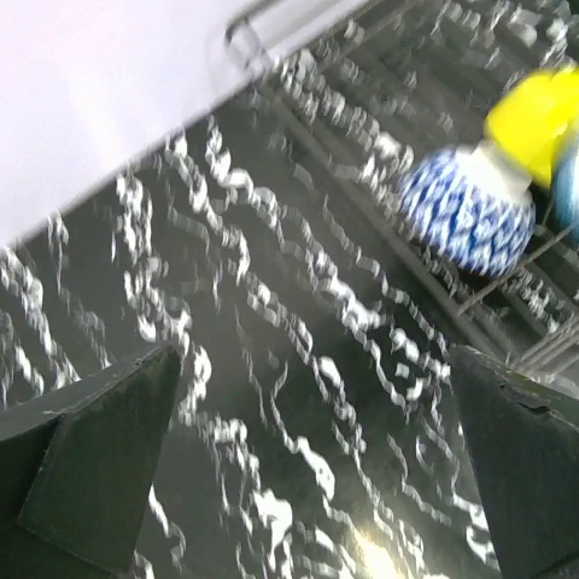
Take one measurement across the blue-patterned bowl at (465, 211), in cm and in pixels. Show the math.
Physical size ≈ 10.5 cm
Edges: (420, 162), (523, 253)
Size in the image = √((523 - 420)² + (253 - 162)²) = 137 px
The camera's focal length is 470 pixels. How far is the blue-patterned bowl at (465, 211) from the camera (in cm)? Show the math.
Depth = focal length × physical size / size in the image = 470 × 10.5 / 137 = 36.0 cm
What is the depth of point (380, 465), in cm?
39.5
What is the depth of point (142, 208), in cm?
52.3
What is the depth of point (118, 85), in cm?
46.9
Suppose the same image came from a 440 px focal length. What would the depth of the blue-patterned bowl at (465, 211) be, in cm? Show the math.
Depth = focal length × physical size / size in the image = 440 × 10.5 / 137 = 33.7 cm
